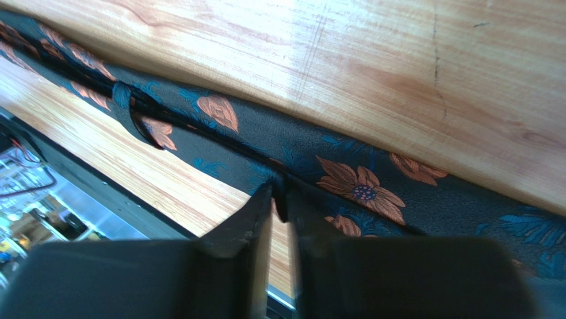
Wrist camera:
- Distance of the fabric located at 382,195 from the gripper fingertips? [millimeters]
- Approximately 54 mm.
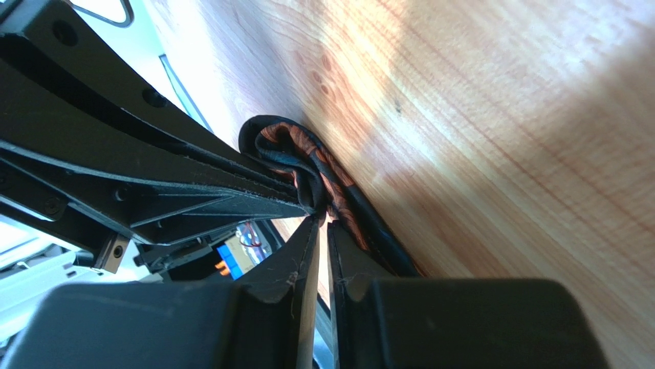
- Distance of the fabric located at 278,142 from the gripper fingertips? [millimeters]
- Approximately 43 mm.
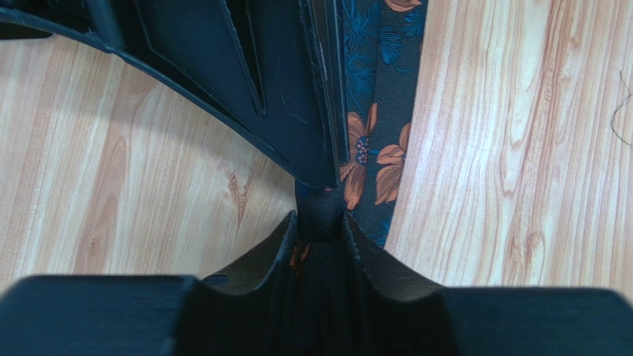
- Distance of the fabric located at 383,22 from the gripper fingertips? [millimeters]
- Approximately 99 mm.
